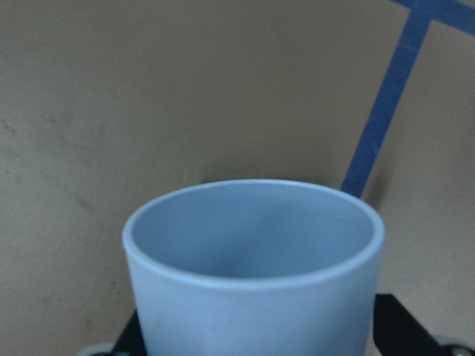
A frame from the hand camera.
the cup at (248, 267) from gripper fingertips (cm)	2.1
